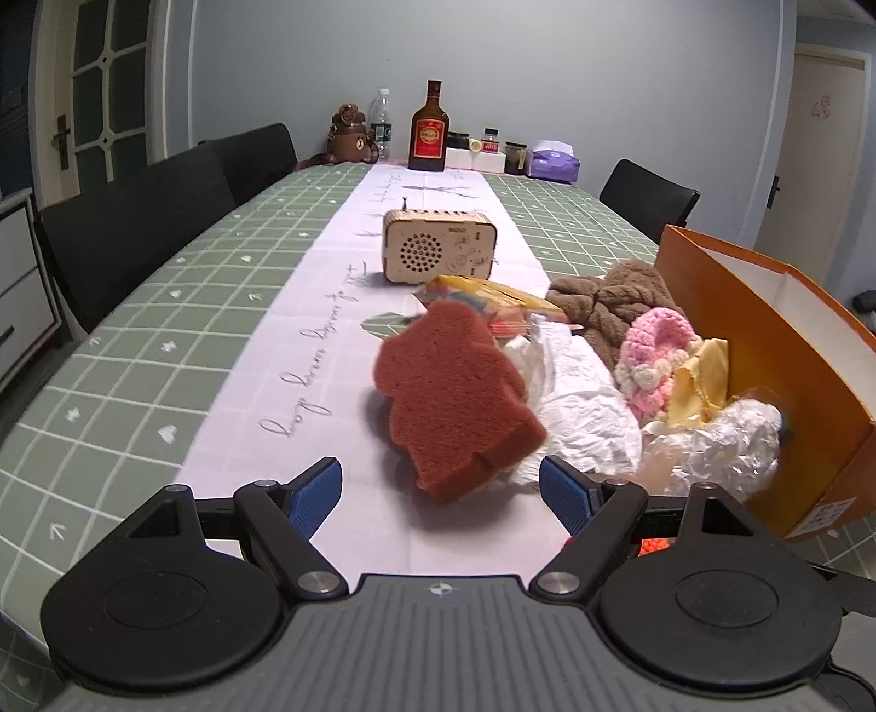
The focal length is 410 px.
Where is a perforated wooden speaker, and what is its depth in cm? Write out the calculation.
Position in the image: (424, 243)
Endpoints: (383, 245), (494, 248)
Apparent size = √((494 - 383)² + (248 - 245)²) = 111 px
Physical size ≈ 11.6 cm
Distance from the camera = focal length · physical size / apparent size = 410 · 11.6 / 111 = 42.8 cm
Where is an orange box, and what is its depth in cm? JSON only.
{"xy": [759, 302], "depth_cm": 22.2}
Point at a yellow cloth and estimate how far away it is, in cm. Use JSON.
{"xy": [701, 379], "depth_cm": 23.3}
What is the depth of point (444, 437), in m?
0.202
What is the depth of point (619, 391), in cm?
24.5
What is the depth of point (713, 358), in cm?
24.1
